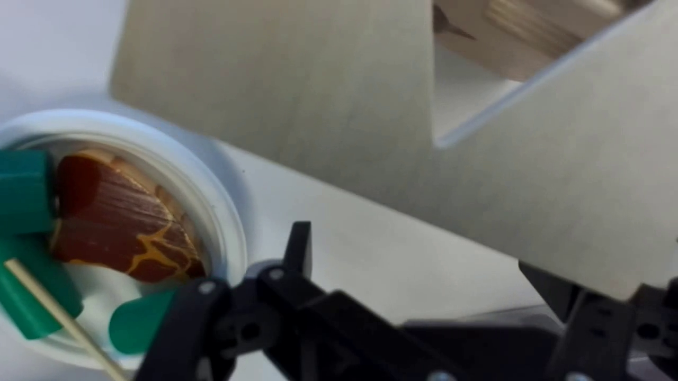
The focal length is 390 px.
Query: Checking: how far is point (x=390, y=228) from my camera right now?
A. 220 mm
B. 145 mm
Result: A
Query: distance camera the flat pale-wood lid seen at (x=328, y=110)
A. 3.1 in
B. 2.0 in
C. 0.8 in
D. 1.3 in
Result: A
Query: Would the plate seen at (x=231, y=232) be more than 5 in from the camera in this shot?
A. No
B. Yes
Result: B
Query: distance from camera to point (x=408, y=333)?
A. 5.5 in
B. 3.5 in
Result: B
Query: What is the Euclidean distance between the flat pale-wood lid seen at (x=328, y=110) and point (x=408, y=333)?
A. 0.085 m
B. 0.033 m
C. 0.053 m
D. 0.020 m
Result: C
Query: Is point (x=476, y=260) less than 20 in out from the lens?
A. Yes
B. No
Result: A
